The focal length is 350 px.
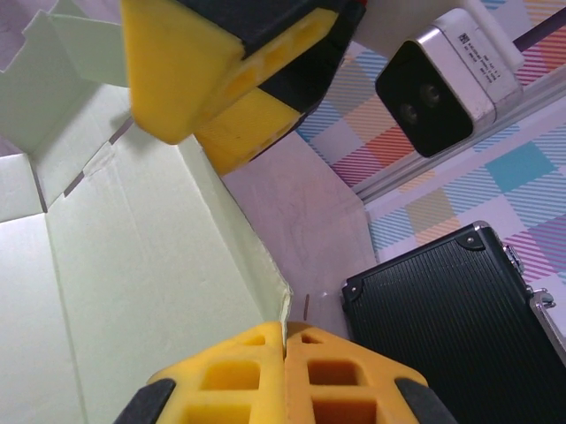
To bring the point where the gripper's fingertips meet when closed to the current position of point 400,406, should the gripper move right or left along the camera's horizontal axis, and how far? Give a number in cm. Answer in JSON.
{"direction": "right", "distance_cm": 1.8}

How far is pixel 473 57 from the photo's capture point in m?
0.121

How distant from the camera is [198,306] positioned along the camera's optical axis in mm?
134

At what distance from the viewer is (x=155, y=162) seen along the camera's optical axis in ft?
0.544

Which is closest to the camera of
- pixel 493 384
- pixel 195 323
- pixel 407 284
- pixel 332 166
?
pixel 195 323

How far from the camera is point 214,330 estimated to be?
0.416 feet

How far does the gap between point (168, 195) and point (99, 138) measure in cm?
7.0

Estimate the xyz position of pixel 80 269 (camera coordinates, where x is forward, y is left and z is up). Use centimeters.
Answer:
(18.0, 10.3, -3.0)

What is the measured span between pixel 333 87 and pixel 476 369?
533mm

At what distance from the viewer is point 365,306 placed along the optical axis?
453 mm

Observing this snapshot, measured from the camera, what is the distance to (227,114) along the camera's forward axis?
16.9 cm

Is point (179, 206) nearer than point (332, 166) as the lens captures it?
Yes

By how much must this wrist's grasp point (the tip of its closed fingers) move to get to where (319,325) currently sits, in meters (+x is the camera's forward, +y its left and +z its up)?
(0.331, -0.048, -0.102)

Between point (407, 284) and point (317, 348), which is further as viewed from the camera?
point (407, 284)

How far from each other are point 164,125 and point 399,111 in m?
0.103

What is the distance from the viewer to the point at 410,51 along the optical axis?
4.99 inches

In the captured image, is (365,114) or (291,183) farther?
(365,114)

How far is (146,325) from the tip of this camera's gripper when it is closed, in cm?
8.1

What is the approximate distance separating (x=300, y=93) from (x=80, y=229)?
0.138 meters

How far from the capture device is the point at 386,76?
0.479ft

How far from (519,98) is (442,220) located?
0.604 meters

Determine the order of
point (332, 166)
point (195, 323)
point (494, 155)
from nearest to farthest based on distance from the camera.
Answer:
point (195, 323), point (494, 155), point (332, 166)

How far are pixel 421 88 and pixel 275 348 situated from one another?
0.364 feet

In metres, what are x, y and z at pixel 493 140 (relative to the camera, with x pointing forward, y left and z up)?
(0.703, -0.439, 0.148)

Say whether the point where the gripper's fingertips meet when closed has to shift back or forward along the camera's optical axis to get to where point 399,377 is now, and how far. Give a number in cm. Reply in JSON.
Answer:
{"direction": "back", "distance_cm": 3.0}

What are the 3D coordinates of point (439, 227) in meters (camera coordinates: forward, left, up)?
(0.673, -0.313, -0.028)

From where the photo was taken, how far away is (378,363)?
2.69 inches
